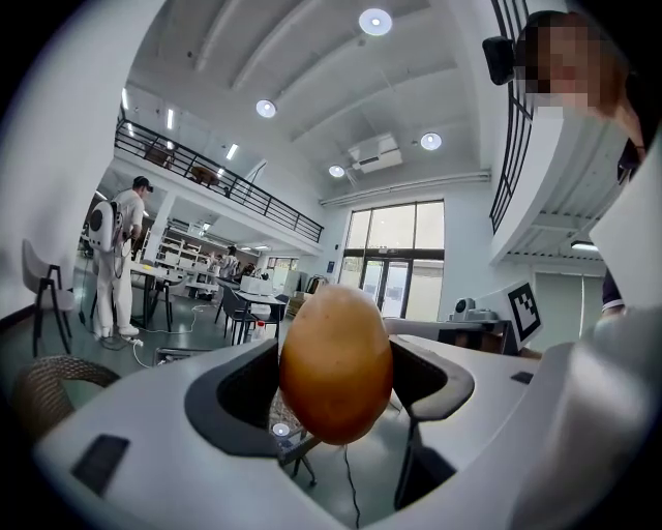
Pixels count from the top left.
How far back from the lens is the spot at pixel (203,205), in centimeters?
303.3 centimeters or so.
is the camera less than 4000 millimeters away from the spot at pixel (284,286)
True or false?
false
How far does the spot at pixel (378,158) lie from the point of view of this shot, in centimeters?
Somewhere near 357.4 centimeters.
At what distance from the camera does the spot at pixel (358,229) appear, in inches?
Its depth is about 224.4 inches.
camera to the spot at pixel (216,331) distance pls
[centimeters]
The camera is 196.2 centimeters from the spot at pixel (216,331).
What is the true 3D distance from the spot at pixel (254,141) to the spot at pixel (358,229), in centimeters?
About 464.8 centimeters apart.
